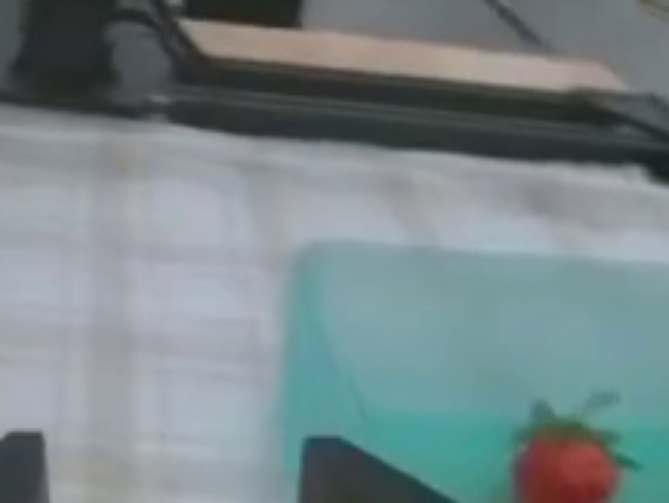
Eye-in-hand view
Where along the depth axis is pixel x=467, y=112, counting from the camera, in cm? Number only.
65.0
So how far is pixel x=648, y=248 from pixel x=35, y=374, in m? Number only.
0.334
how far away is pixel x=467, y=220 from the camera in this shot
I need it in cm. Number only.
55.1
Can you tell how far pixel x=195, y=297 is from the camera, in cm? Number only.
43.7
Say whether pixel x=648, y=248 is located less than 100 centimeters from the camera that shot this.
yes
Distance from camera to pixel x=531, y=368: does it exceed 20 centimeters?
yes
